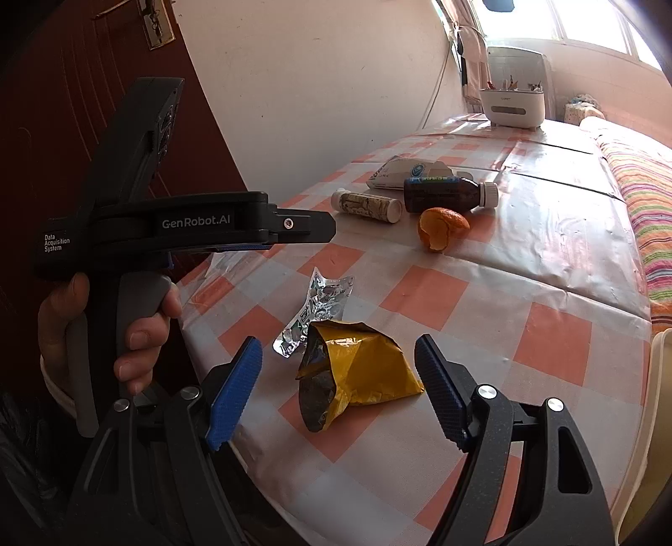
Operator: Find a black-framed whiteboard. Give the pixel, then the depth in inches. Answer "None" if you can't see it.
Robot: None
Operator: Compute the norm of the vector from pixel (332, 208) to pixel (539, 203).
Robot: 11.7 in.
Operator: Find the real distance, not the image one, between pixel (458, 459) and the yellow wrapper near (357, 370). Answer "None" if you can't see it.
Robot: 3.0 in.
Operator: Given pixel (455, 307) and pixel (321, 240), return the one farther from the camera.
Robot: Pixel (455, 307).
